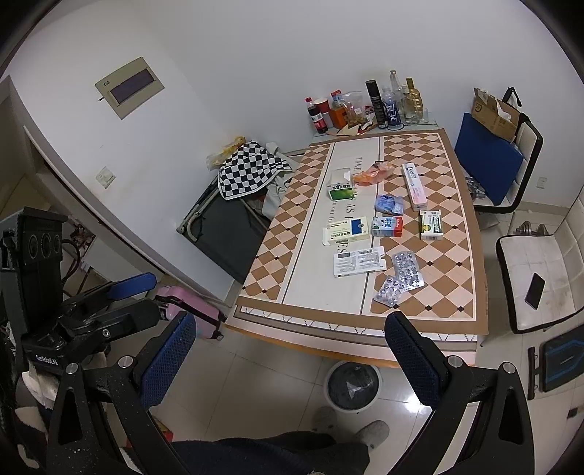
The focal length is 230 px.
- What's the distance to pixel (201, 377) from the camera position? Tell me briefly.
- Pixel (201, 377) appears at a camera distance of 134.3 centimeters.
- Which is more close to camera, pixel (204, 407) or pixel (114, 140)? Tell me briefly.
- Between pixel (204, 407) and pixel (114, 140), the one that comes first in depth is pixel (114, 140).
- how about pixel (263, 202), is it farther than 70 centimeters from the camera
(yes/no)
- Yes
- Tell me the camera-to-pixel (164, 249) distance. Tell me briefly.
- Pixel (164, 249) is at a depth of 116.7 centimeters.
